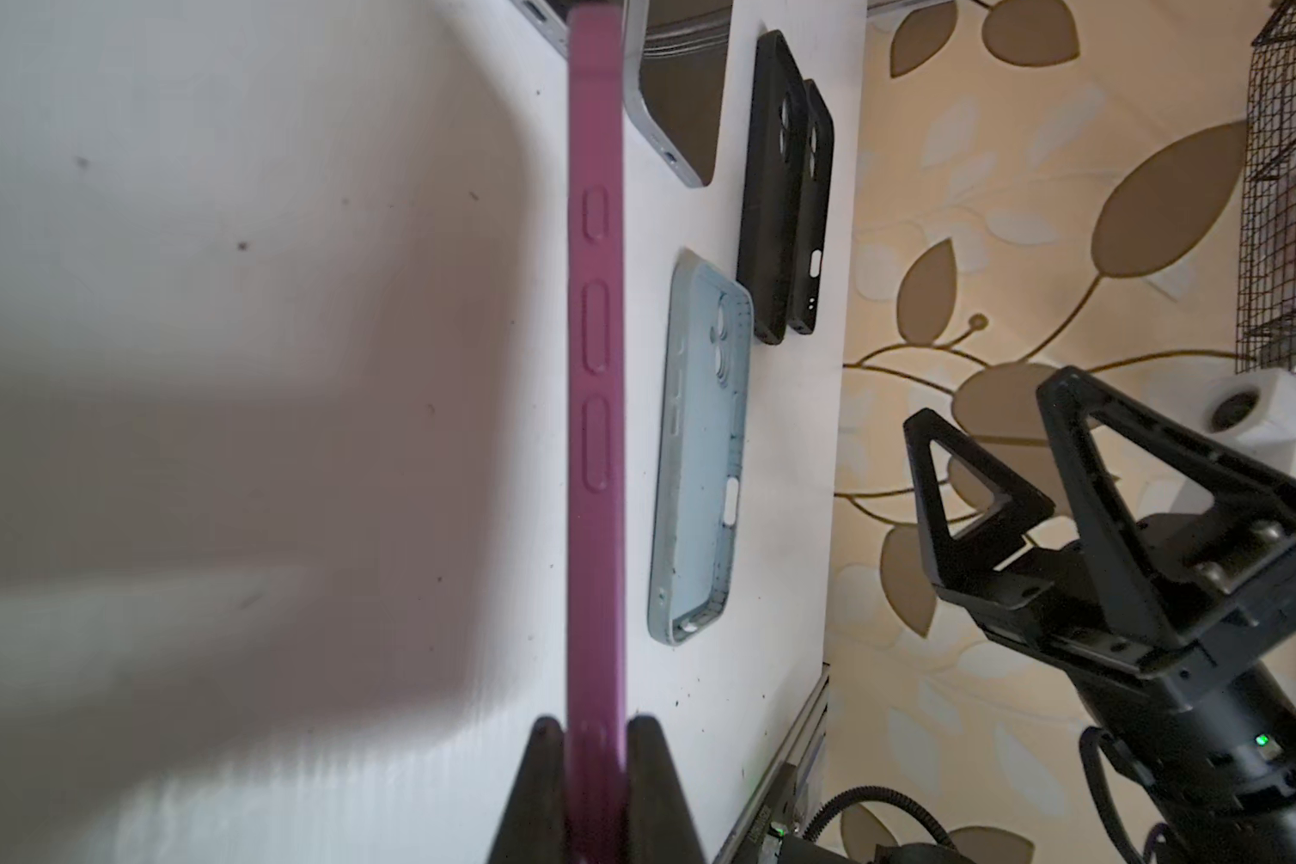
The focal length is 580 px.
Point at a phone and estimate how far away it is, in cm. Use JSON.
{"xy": [780, 92], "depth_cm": 33.8}
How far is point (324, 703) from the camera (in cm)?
10.9
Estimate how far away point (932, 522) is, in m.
0.286
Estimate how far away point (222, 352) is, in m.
0.089
